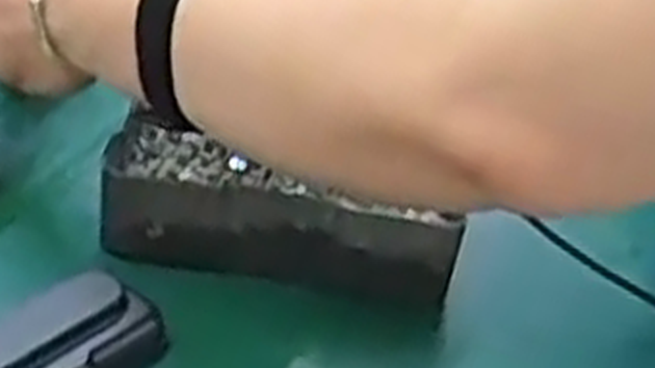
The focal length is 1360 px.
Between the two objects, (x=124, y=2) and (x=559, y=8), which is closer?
(x=559, y=8)

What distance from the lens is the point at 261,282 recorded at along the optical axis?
609 millimetres

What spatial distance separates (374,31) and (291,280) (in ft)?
0.498

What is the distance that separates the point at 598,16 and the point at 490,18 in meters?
0.038

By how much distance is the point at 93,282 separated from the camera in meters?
0.550

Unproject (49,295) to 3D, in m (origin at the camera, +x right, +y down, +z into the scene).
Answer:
(-0.111, 0.045, 0.538)

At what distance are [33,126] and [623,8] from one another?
0.346m

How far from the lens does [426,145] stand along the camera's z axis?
50.2 centimetres

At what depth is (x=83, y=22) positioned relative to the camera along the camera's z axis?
592mm

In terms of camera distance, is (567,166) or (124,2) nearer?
(567,166)

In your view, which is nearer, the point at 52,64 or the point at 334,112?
the point at 334,112

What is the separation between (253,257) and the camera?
607 mm

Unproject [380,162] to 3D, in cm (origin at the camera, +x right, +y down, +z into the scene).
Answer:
(2.0, -0.8, 51.7)

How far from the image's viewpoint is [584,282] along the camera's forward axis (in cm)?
62.7

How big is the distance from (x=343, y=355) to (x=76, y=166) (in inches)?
7.41

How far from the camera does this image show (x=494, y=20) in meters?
0.491

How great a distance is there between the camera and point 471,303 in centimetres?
61.4

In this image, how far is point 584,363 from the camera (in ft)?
1.966

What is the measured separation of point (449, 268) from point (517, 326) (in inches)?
1.55

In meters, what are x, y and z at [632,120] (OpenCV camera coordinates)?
(0.108, -0.022, 0.499)

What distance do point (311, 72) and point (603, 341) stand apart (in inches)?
7.77
